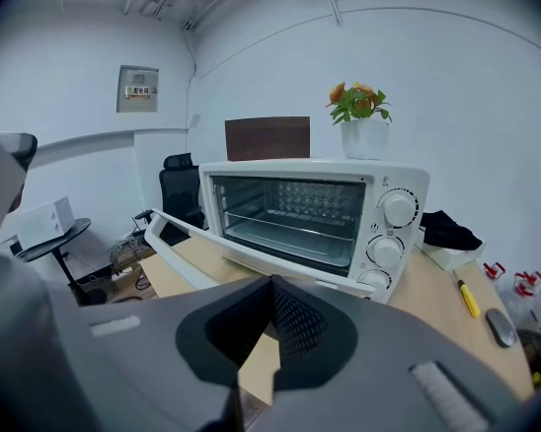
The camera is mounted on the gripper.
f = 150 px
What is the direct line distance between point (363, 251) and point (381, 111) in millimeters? approximately 244 mm
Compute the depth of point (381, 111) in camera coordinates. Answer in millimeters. approximately 192 mm
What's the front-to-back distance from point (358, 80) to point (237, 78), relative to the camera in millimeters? approximately 465 mm
